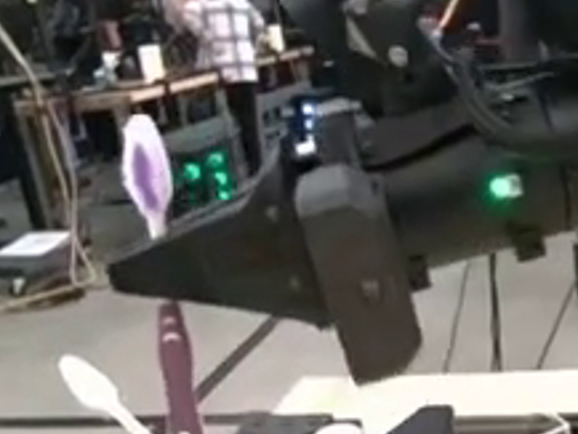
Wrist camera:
> Does the gap between the lens and the spot at (x=299, y=403) exceed 100 cm? Reply YES or NO.
NO
> From where this photo was taken, how far away is the spot at (x=51, y=227)? No need to be exact.
Along the camera's viewing axis, the spot at (x=51, y=227) is 463 cm out.
> Determine the distance from the spot at (x=1, y=17) to the spot at (x=105, y=217). No need to be exact.
The spot at (x=1, y=17) and the spot at (x=105, y=217) sit about 103 cm from each other.
> Calculate the distance from the spot at (x=296, y=419) to the spot at (x=51, y=227). No need to be exact.
The direct distance between the spot at (x=296, y=419) and the spot at (x=51, y=227) works out to 419 cm.
> Is the spot at (x=105, y=217) or is the spot at (x=462, y=230) the farther one from the camera?
Of the spot at (x=105, y=217) and the spot at (x=462, y=230), the one farther from the camera is the spot at (x=105, y=217).
> Who's farther from the camera here, the spot at (x=1, y=17) or the spot at (x=296, y=419)?
Given the spot at (x=1, y=17) and the spot at (x=296, y=419), the farther one from the lens is the spot at (x=1, y=17).
> From the spot at (x=462, y=230), how far is the spot at (x=299, y=403)? No need to be exact.
The direct distance between the spot at (x=462, y=230) and the spot at (x=299, y=403) works out to 41 cm.
> What's the depth to the spot at (x=467, y=73)? No need to be exact.
Looking through the camera, the spot at (x=467, y=73) is about 27 cm away.
